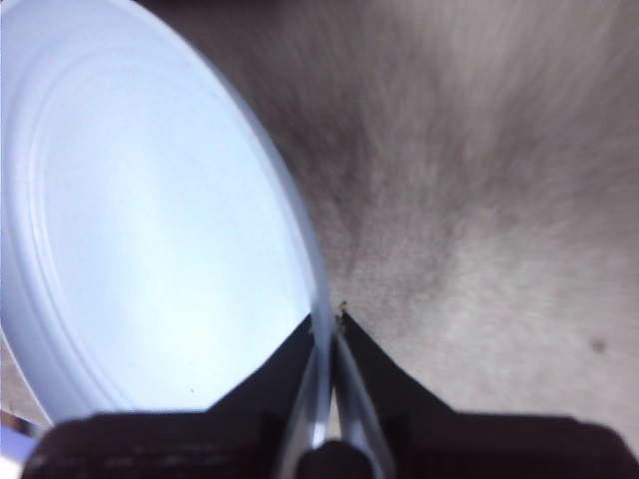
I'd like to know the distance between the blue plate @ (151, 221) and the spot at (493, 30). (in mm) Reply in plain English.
Measured in 3D, the distance from the blue plate @ (151, 221) to the spot at (493, 30) is 145 millimeters.
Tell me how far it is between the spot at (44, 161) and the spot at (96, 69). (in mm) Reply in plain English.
The segment joining the spot at (44, 161) and the spot at (96, 69) has a length of 58 millimeters.
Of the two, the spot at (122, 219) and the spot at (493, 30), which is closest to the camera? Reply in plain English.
Of the spot at (122, 219) and the spot at (493, 30), nearest the camera position is the spot at (493, 30).
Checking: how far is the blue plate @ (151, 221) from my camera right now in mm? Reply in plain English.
The depth at the blue plate @ (151, 221) is 184 millimeters.
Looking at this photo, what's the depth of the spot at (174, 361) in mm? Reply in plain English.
Seen from the camera, the spot at (174, 361) lies at a depth of 196 millimeters.
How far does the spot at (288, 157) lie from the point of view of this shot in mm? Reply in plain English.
From where the picture was taken, the spot at (288, 157) is about 189 millimeters away.
